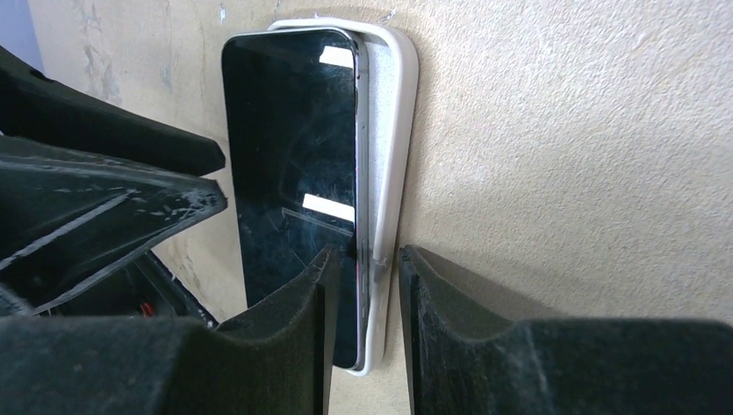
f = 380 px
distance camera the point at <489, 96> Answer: 11.4 cm
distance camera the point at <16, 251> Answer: 13.5 cm
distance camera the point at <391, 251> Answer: 15.0 cm
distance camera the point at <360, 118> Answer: 13.7 cm
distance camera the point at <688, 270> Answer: 9.2 cm
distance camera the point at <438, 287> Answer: 9.9 cm
